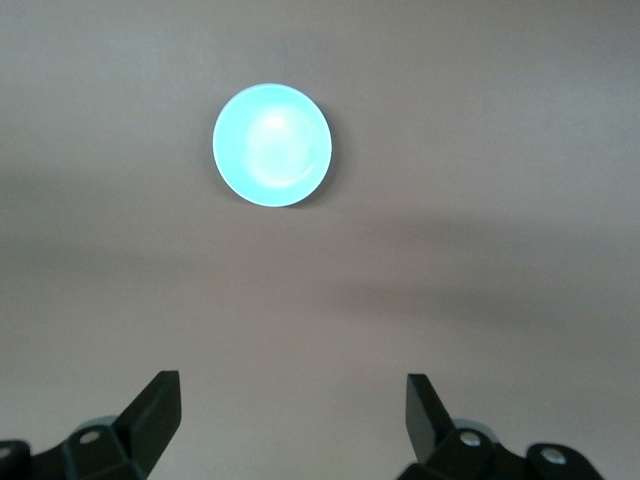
How big is the gap between the gripper tips and the blue bowl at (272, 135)? [inches] Leave out the unit. -> 12.5
